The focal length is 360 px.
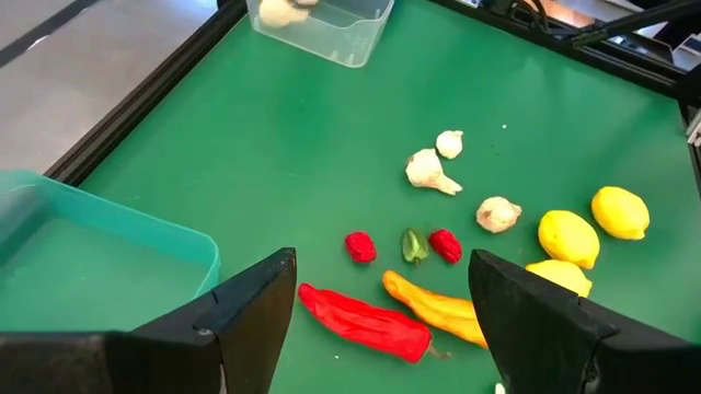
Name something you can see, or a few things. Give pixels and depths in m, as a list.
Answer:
- teal bin (99, 246): 0.317 m
- red pepper (362, 322): 0.306 m

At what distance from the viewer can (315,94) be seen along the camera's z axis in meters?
0.467

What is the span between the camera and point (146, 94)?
0.396 metres

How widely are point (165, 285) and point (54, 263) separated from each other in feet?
0.314

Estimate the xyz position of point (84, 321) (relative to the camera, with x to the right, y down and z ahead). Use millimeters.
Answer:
(-220, 99, 288)

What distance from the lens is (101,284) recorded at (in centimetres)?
30.4

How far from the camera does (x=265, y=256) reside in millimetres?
346

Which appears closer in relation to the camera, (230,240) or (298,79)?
(230,240)

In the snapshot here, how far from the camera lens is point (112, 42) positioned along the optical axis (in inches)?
64.81

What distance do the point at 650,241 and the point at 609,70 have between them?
343 mm

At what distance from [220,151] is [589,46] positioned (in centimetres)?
65.5

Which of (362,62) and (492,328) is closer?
(492,328)

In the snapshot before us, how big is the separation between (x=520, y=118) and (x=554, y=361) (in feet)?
1.703

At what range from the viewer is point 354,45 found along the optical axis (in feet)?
1.562

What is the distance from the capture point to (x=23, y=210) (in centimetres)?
29.5

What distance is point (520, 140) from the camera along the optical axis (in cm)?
49.5

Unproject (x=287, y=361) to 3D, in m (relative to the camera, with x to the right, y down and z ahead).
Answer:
(-0.057, 0.138, 0.303)
